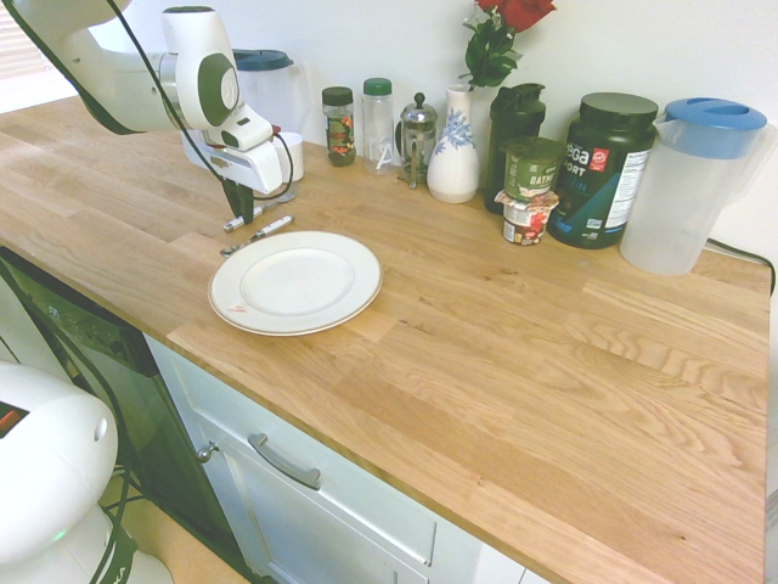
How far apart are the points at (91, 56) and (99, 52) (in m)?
0.024
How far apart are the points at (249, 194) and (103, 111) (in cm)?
26.6
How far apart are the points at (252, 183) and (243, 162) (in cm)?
3.4
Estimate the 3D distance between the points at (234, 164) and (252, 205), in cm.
9.9
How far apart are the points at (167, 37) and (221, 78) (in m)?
0.112
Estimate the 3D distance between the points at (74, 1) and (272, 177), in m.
0.366
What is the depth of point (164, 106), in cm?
59.5
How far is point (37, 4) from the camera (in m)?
0.416
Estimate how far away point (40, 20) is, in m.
0.441
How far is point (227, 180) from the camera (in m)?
0.817
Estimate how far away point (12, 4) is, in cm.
43.7
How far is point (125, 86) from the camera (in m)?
0.583
